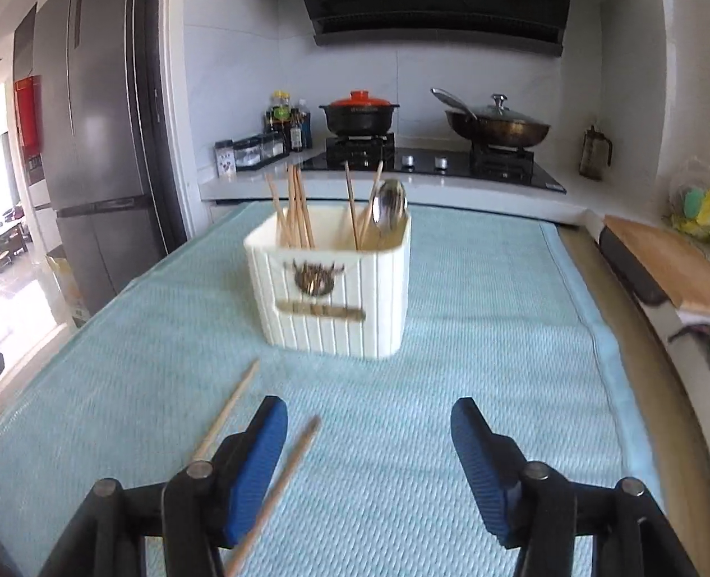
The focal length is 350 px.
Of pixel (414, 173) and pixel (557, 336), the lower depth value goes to pixel (557, 336).
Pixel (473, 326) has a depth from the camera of 39.8 cm.
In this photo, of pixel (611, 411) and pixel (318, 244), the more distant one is pixel (318, 244).
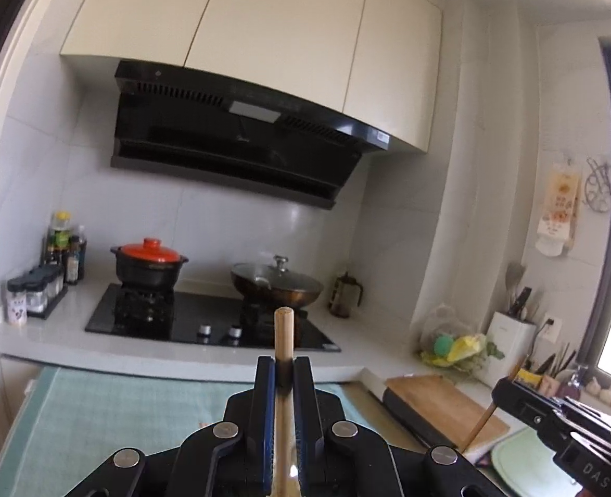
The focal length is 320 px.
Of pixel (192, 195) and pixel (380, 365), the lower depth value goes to pixel (380, 365).
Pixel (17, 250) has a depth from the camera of 62.5 cm.
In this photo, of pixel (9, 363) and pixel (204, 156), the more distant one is pixel (204, 156).
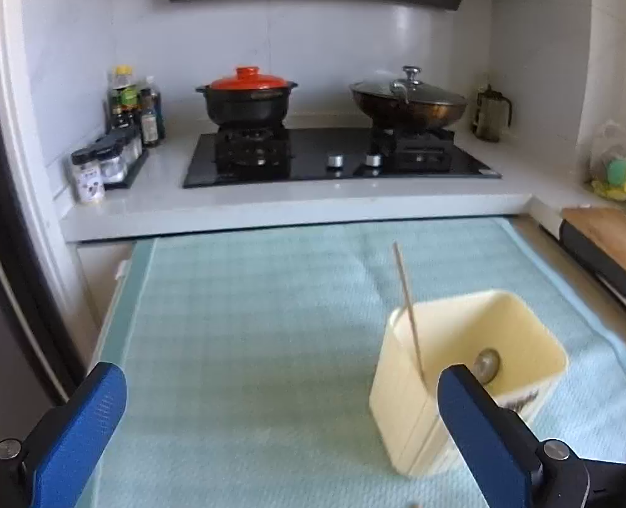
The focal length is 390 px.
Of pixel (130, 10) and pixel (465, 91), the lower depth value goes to pixel (130, 10).
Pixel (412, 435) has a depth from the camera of 30.5 cm.
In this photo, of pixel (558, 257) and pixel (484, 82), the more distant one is pixel (484, 82).
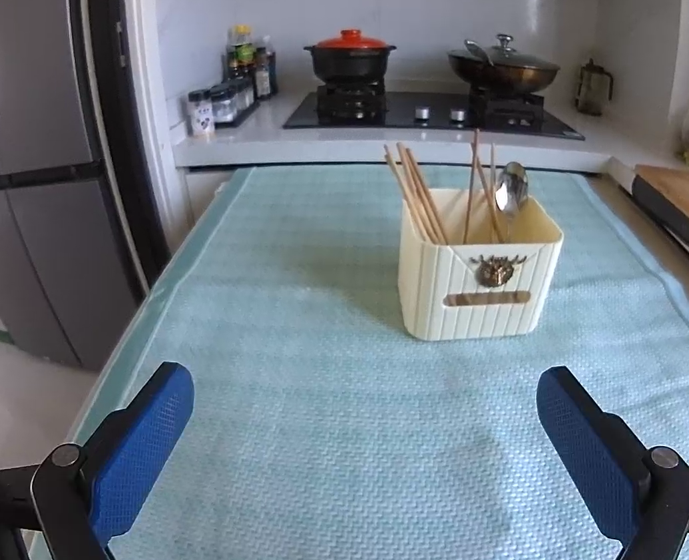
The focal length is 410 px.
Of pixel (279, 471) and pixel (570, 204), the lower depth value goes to pixel (279, 471).
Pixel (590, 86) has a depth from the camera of 108.8 cm.
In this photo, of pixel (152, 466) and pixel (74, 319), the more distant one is pixel (74, 319).
